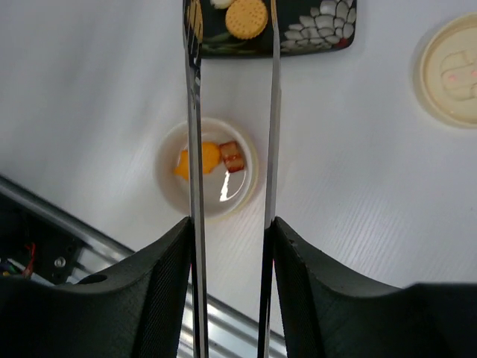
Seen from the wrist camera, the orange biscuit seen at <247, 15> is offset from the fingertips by 1.5 centimetres to the right.
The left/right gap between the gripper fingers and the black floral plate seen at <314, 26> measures 8.9 centimetres to the right.
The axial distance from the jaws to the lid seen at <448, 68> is 20.9 centimetres.
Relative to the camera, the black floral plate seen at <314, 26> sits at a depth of 32.5 centimetres.
